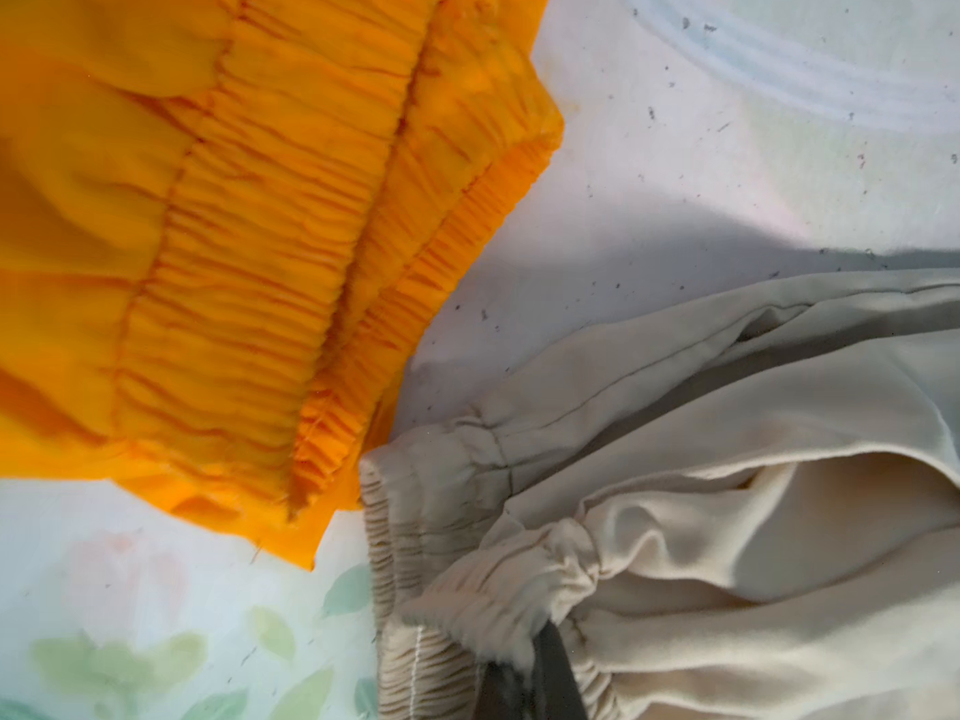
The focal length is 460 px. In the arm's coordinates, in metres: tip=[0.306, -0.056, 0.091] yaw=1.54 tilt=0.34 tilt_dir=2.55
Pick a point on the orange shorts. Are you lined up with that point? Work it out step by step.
Orange shorts: at (170, 214)
Where the gripper would land: (489, 506)
Gap right in the image ≈ -0.072 m
Gap up in the image ≈ 0.082 m
Image right, in the arm's axes = (cos(yaw), sin(yaw)) = (cos(1.54), sin(1.54)) = (0.031, 1.000)
Image up, in the arm's axes = (-sin(yaw), cos(yaw)) = (-1.000, 0.031)
Move = gap right × image right + gap up × image up = -0.072 × (0.031, 1.000) + 0.082 × (-1.000, 0.031) = (-0.084, -0.069) m
New position = tip + move = (0.306, -0.056) + (-0.084, -0.069) = (0.222, -0.125) m
Length of the move = √((-0.084)² + (-0.069)²) = 0.109 m
Lined up (within 0.02 m)? 0.109 ≥ 0.02, so no
